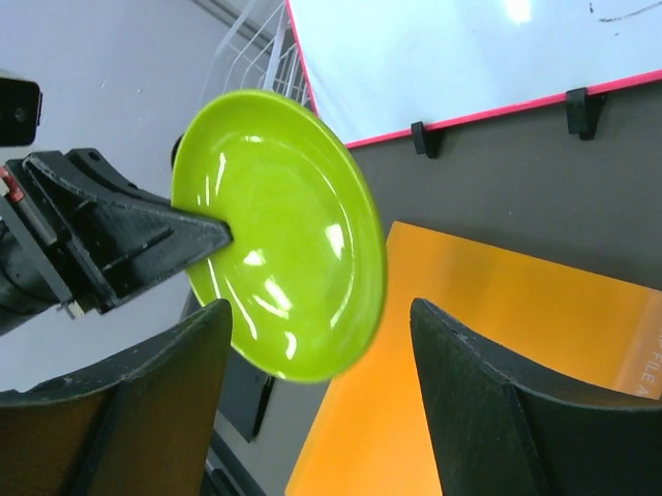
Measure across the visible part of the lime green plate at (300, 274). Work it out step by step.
Real size ≈ 13.9 cm
Edges: (248, 91), (313, 380)
Size in pixels = √((313 − 248)² + (380 − 91)²) = 296 px
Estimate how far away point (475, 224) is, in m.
0.353
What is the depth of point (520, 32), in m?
0.301
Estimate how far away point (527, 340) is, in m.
0.282
